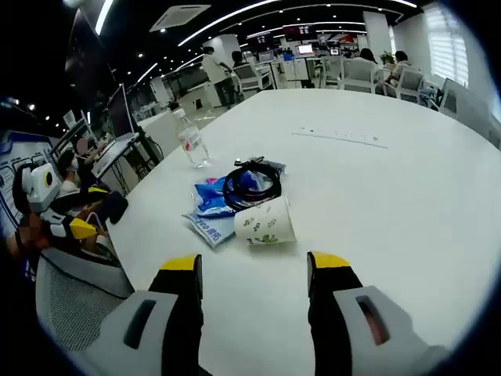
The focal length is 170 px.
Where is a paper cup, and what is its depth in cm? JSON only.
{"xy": [264, 222], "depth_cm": 21.1}
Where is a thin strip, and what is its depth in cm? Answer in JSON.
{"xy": [340, 139], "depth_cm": 39.7}
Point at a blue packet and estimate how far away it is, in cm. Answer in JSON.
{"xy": [210, 205], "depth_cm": 30.9}
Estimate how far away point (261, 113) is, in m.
0.676
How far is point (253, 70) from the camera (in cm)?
235.5
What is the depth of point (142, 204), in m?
0.415
